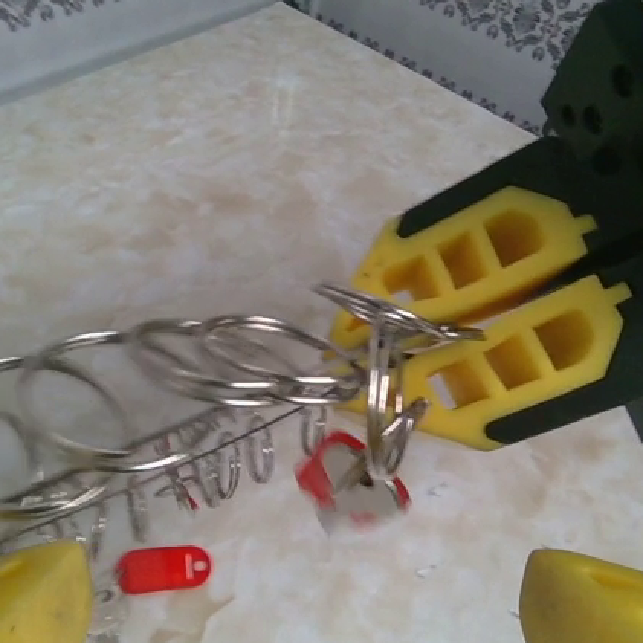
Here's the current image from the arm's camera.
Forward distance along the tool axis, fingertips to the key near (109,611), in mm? 138
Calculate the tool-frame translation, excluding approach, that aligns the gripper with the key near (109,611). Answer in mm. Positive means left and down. [96, 169]
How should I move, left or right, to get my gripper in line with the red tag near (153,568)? left
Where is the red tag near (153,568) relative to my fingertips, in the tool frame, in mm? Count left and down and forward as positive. [76, 156, 154]
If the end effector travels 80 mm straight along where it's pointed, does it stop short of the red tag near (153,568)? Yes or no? yes
